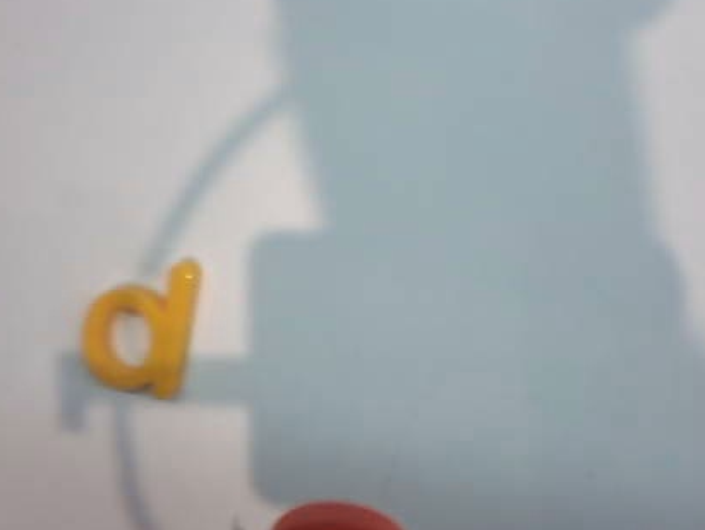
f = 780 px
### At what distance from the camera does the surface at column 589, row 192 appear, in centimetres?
From the lens, the surface at column 589, row 192 is about 16.3 cm away.

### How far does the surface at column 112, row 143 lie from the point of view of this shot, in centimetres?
Relative to the camera, the surface at column 112, row 143 sits at a depth of 17.4 cm.

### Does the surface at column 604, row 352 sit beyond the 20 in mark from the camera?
No

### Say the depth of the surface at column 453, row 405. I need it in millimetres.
The surface at column 453, row 405 sits 176 mm from the camera.

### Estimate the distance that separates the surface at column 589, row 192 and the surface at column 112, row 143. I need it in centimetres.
The distance from the surface at column 589, row 192 to the surface at column 112, row 143 is 10.3 cm.

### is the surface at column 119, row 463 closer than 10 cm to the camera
No

